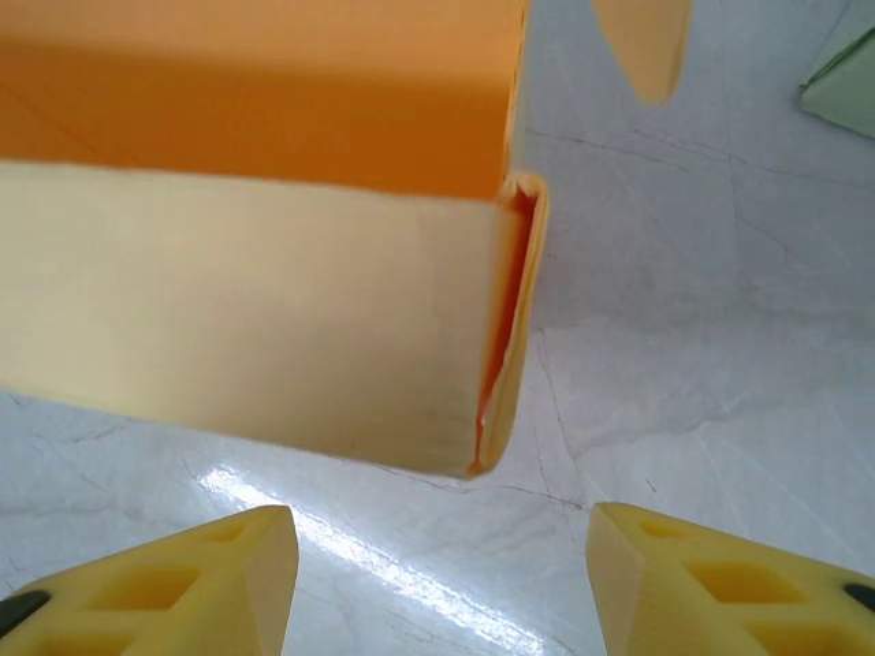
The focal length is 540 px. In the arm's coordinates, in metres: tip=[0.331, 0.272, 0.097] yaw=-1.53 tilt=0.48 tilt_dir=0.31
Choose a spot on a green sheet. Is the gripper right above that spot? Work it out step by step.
Green sheet: pixel (844, 75)
Where the gripper would land: (473, 437)
Gap right in the image ≈ 0.097 m
Gap up in the image ≈ 0.098 m
Image right, in the arm's axes = (cos(yaw), sin(yaw)) = (cos(-1.53), sin(-1.53)) = (0.041, -0.999)
Image up, in the arm's axes = (-sin(yaw), cos(yaw)) = (0.999, 0.041)
Move = gap right · image right + gap up · image up = 0.097 · (0.041, -0.999) + 0.098 · (0.999, 0.041) = (0.102, -0.093) m
New position = tip + move = (0.331, 0.272) + (0.102, -0.093) = (0.433, 0.179) m
Length of the move = √(0.102² + (-0.093)²) = 0.138 m
Lined up (within 0.02 m)? 0.138 ≥ 0.02, so no
